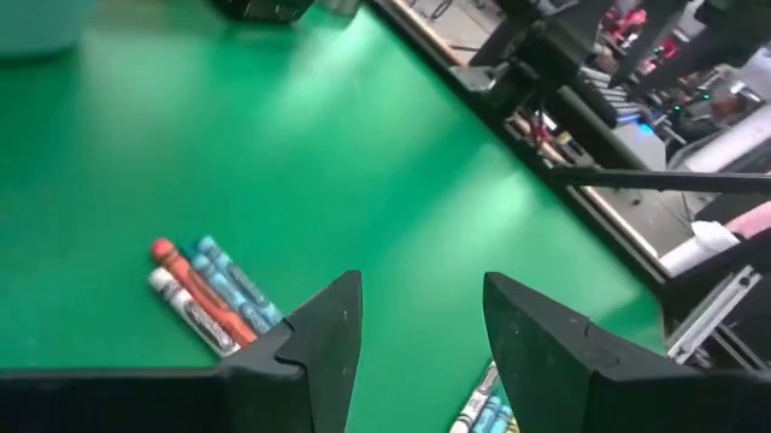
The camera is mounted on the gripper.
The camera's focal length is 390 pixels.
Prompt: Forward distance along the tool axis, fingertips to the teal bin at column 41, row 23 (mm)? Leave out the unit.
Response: 119

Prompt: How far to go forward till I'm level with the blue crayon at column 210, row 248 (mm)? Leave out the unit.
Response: 82

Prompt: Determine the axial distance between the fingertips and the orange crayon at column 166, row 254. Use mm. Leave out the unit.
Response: 69

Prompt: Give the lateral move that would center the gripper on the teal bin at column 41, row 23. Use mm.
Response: left by 185

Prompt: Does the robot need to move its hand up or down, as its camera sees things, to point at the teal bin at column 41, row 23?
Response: up

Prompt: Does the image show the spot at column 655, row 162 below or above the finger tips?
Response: above

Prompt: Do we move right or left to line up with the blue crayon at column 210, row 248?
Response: left

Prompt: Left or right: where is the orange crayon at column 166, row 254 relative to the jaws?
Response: left

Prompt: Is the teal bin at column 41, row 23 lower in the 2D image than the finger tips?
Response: no

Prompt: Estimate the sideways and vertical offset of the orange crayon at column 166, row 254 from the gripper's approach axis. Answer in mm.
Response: left by 115 / down by 22

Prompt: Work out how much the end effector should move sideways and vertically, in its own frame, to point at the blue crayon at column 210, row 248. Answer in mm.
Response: left by 100 / down by 25

